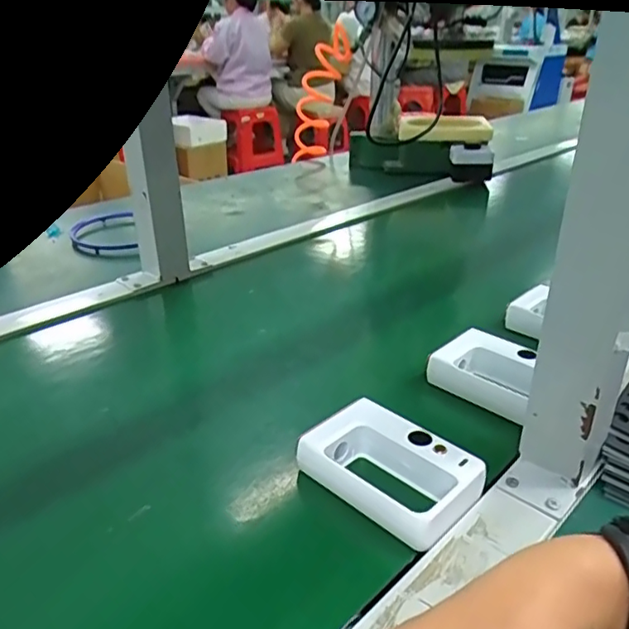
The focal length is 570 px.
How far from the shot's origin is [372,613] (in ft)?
0.876

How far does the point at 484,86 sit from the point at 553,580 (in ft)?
7.846

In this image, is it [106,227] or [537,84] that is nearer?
[106,227]

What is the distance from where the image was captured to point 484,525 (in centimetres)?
31.3

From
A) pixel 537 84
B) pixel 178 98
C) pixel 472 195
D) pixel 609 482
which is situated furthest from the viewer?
pixel 178 98

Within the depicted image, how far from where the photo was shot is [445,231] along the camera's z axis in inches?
37.22

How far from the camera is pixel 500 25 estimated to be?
1.920 metres

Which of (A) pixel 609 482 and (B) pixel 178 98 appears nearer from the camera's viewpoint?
(A) pixel 609 482

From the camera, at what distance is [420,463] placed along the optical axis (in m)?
0.337

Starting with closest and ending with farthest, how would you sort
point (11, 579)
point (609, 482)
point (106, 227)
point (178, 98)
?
point (609, 482) → point (11, 579) → point (106, 227) → point (178, 98)

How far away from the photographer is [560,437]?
33.1 centimetres

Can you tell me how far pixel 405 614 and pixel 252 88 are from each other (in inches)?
82.04

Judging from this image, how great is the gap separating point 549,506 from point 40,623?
0.359m

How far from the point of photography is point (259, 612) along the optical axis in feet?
1.399

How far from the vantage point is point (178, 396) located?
60.8 centimetres

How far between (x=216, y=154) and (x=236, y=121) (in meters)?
0.146

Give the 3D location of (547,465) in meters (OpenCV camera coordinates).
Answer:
(0.141, 0.091, 0.345)

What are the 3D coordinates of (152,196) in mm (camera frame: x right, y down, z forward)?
(-152, -111, 535)

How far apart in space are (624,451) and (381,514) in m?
0.155

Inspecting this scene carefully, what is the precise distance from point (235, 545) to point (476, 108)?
2.352 meters

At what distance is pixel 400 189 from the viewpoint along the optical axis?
946mm

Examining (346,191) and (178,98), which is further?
(178,98)

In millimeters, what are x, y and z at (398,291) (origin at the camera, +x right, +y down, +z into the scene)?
(157, -43, 1068)
